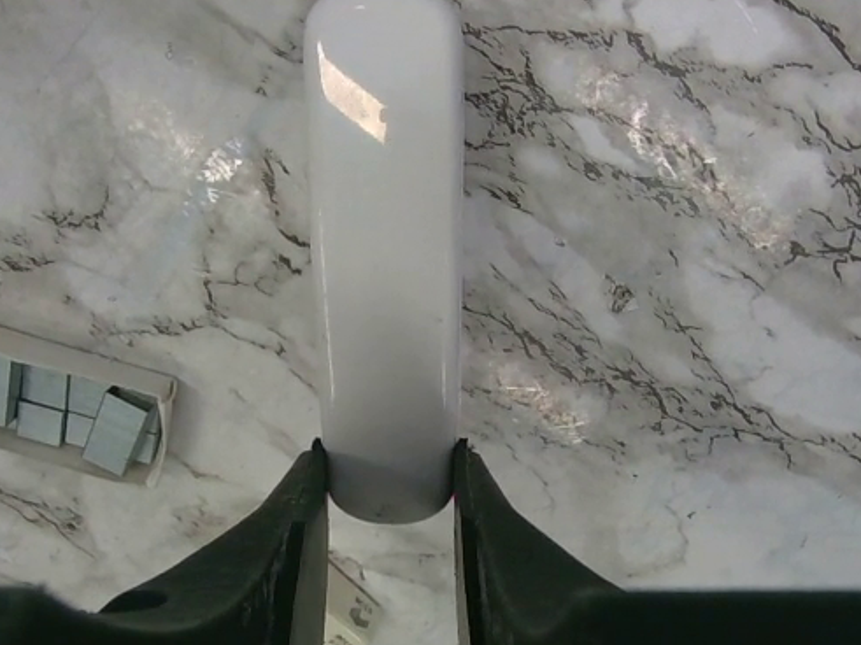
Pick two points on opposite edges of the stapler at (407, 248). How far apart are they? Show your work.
Real span ≈ 2.7 cm
Edges: (311, 252), (460, 247)
Span in the image = √((460 − 311)² + (252 − 247)²) = 149 px
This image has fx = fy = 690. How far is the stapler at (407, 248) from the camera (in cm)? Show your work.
Depth = focal length × real span ÷ span in the image = 690 × 2.7 ÷ 149 = 12.5 cm
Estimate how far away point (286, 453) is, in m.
0.199
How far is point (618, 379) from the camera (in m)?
0.184
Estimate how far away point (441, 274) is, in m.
0.128
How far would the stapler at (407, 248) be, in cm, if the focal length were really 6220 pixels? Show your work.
Depth = focal length × real span ÷ span in the image = 6220 × 2.7 ÷ 149 = 112.7 cm
